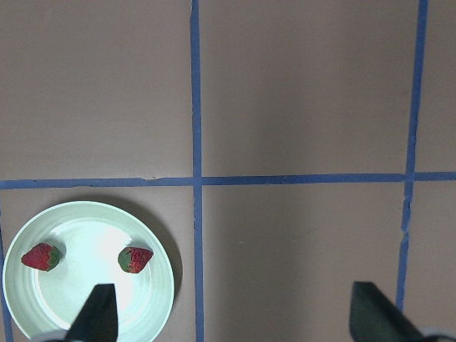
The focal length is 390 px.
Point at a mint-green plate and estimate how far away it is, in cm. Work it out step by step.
Pixel: (91, 231)
Endpoints: (8, 252), (171, 302)
Span in the image = √((171 - 8)² + (302 - 252)²) = 170 px
Real span ≈ 19.4 cm
Distance from the camera = focal length × real span / span in the image = 390 × 19.4 / 170 = 44.5 cm
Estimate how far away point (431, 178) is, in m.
0.439
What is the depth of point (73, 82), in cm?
43.0
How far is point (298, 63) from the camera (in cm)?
42.0
